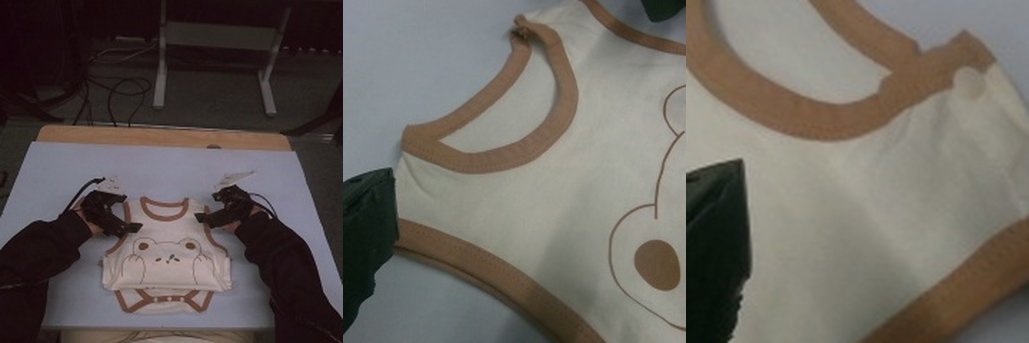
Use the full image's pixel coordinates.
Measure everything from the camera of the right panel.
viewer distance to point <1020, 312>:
4.8 in.
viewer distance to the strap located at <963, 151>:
5.6 in.
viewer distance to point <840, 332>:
4.9 in.
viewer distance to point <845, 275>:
5.2 in.
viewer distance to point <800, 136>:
5.9 in.
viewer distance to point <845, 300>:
5.1 in.
